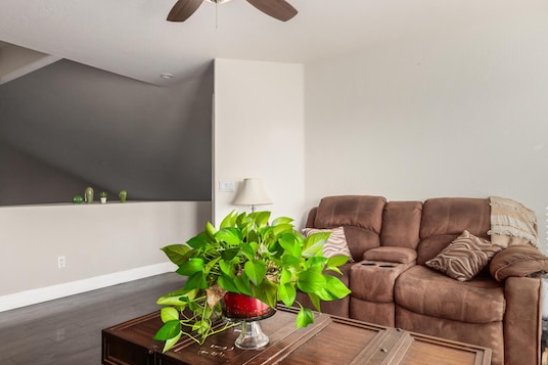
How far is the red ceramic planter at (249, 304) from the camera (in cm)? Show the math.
Edges: (222, 303), (274, 313)
Actual span: about 18.5 cm
Span in the image = sqrt((274 - 222)^2 + (313 - 303)^2) = 53 px
Focal length: about 360 px
Distance from the camera = focal length * actual span / span in the image = 360 * 18.5 / 53 = 125.7 cm
